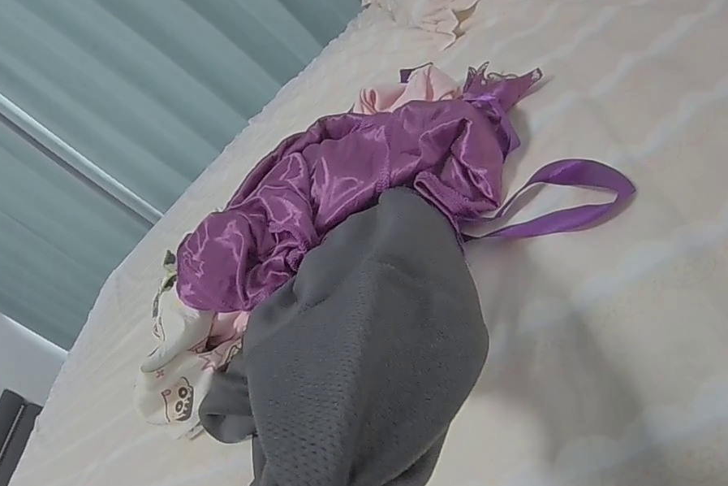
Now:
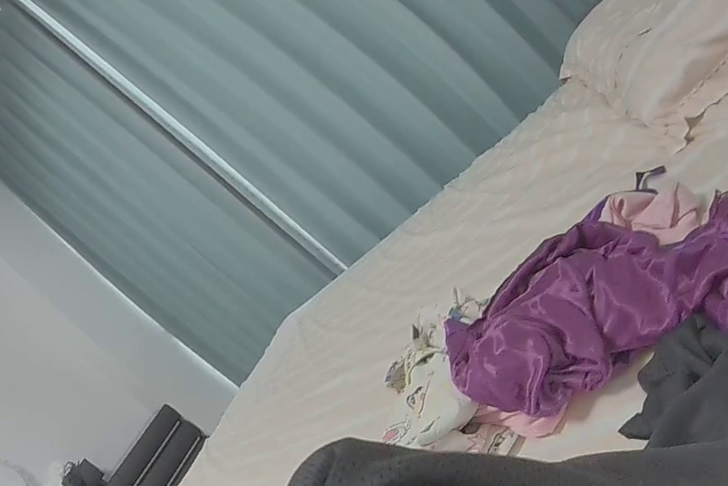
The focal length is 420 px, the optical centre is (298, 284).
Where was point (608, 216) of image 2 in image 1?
[358, 109]
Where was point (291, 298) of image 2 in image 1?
[113, 255]
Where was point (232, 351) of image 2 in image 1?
[62, 318]
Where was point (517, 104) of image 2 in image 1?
[324, 35]
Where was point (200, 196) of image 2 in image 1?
[8, 156]
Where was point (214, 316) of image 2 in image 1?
[42, 286]
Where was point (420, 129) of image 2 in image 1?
[229, 67]
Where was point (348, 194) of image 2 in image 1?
[161, 140]
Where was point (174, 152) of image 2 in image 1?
out of view
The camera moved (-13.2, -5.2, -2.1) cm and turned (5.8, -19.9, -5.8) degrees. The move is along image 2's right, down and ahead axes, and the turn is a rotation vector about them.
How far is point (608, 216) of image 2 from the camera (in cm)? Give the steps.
Same point in image 1: (358, 109)
Lens distortion: too large to triangulate
Depth by eye ≈ 41.5 cm
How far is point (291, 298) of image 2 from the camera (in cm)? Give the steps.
Same point in image 1: (113, 255)
Lens distortion: too large to triangulate
Depth by eye ≈ 235.3 cm
